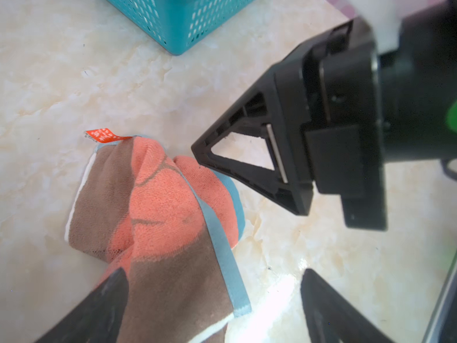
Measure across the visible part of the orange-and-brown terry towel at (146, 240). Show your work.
Actual size ≈ 16.0 cm
Endpoints: (72, 246), (240, 234)
Size in the image = √((240 - 72)² + (246 - 234)²) = 168 px
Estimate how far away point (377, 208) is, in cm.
6.9
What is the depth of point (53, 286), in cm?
18.1
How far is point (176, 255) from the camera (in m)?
0.14
